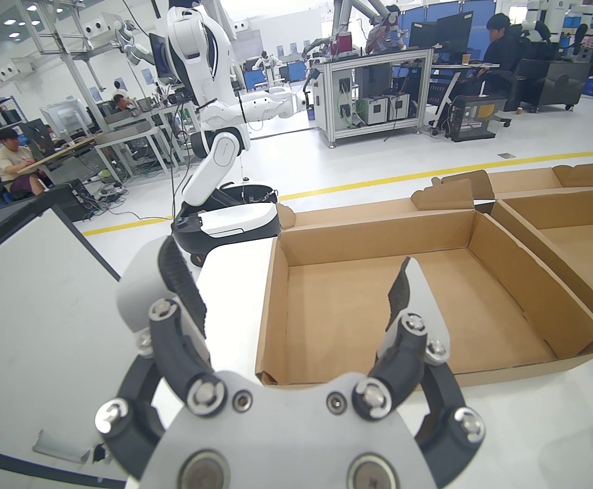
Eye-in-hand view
Question: Between the surface at (293, 323) and the surface at (511, 97), which is at greater depth? Tell me briefly.
Answer: That's the surface at (511, 97).

Question: Between the surface at (461, 67) and the surface at (491, 192), which is at greater depth? Tell me briefly.
Answer: That's the surface at (461, 67).

Question: Between the surface at (266, 12) and the surface at (415, 105), which is at greater depth? Tell me briefly.
Answer: That's the surface at (266, 12).

Question: The surface at (317, 77) is how far from the camera (m)? Tell me briefly.
Answer: 2.72 metres, roughly.

Question: Tell me how far it is between the surface at (511, 97) and the surface at (415, 105). Answer in m. Tell me briefly.
Answer: I get 1.21 metres.

Question: Using depth, how far is the surface at (461, 67) from the surface at (317, 77) (m)? Tell me briefly.
Answer: Straight line: 1.59 metres.

